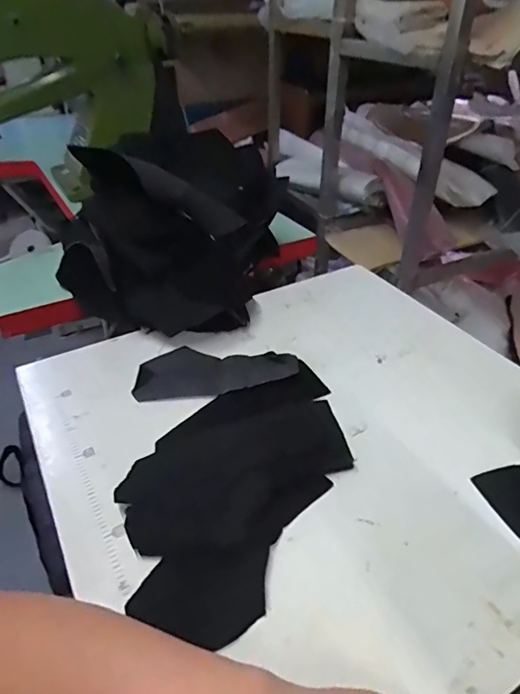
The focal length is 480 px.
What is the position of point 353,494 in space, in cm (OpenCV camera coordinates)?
(8.5, 13.4, 44.1)

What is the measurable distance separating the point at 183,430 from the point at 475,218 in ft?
3.525

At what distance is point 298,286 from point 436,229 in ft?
1.522

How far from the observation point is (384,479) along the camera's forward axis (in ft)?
1.485

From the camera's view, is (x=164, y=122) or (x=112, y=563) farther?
(x=164, y=122)

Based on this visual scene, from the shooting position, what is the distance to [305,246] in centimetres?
82.5

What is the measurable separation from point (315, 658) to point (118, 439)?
26.7 centimetres

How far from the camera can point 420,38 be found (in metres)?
0.947

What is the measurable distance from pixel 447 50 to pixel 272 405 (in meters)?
0.715

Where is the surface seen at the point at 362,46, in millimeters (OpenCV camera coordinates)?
(219, -639, 1027)

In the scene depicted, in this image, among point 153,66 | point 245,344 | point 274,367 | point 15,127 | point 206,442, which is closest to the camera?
point 206,442

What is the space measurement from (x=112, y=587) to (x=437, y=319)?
488mm

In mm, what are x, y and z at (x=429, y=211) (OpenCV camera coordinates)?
(350, -281, 999)

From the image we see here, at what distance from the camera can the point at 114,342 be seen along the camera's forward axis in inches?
24.43

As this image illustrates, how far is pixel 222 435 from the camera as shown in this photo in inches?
18.34

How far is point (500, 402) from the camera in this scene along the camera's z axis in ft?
1.689

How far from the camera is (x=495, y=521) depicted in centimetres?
41.7

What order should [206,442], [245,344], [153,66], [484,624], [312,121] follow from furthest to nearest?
[312,121] > [153,66] > [245,344] > [206,442] > [484,624]

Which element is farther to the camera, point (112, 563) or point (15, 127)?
point (15, 127)

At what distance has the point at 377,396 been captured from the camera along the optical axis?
1.772 feet

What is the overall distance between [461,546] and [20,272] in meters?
0.716

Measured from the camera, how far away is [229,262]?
0.688 meters
